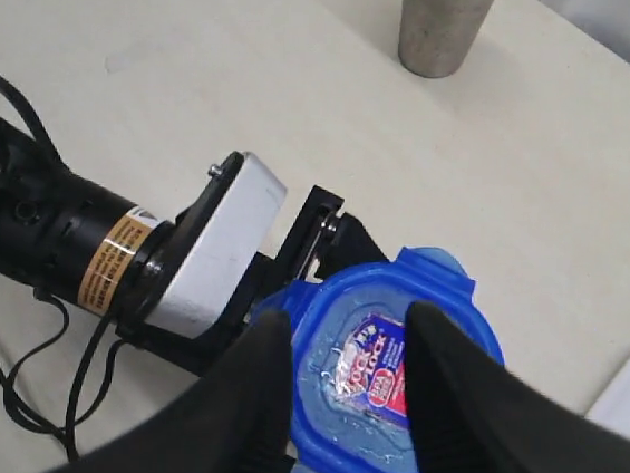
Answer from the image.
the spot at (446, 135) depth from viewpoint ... 47 cm.
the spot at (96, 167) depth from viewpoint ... 45 cm.
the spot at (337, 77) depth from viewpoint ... 50 cm.
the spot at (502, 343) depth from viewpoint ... 39 cm.
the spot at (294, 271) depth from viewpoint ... 25 cm.
